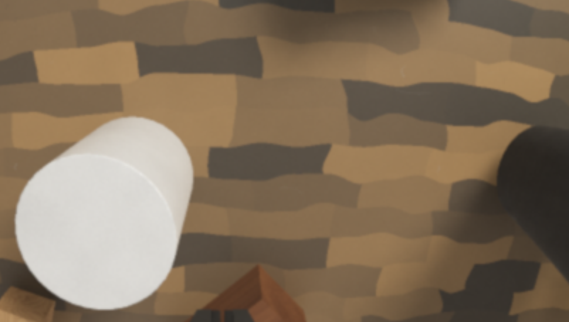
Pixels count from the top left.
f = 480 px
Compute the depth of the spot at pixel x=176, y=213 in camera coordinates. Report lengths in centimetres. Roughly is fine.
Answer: 15 centimetres
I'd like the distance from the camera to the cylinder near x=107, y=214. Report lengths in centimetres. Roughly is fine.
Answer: 14 centimetres
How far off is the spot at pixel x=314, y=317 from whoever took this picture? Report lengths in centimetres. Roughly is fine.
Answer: 23 centimetres
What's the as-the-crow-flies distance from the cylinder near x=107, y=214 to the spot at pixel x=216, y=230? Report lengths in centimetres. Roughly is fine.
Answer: 8 centimetres
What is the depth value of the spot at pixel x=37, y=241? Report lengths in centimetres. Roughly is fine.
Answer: 14 centimetres
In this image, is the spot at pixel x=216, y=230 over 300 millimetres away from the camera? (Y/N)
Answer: N
